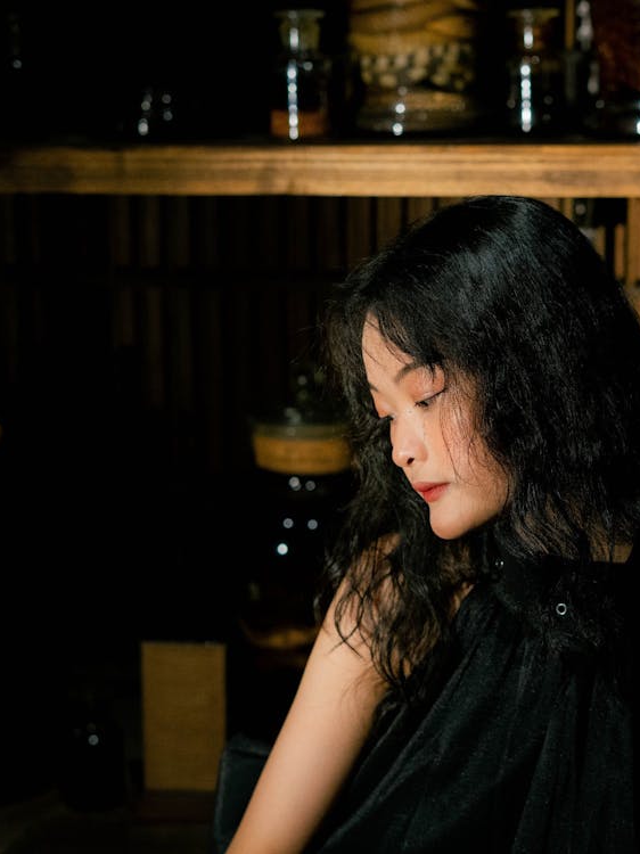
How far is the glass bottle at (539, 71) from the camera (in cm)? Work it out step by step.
Edge pixels: (536, 7), (536, 135)
Actual size ≈ 20.0 cm
Apparent size = 135 - 7 = 128 px
Focal length ≈ 1320 px
Distance = focal length * actual size / apparent size = 1320 * 20.0 / 128 = 206.2 cm
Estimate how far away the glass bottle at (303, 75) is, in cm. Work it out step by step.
Edge pixels: (301, 9), (298, 141)
Actual size ≈ 20.4 cm
Apparent size = sqrt((301 - 298)^2 + (141 - 9)^2) = 132 px
Distance = focal length * actual size / apparent size = 1320 * 20.4 / 132 = 204.0 cm
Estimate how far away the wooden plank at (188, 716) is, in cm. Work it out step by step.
Edge pixels: (183, 642), (183, 792)
Actual size ≈ 24.6 cm
Apparent size = 792 - 642 = 150 px
Distance = focal length * actual size / apparent size = 1320 * 24.6 / 150 = 216.5 cm
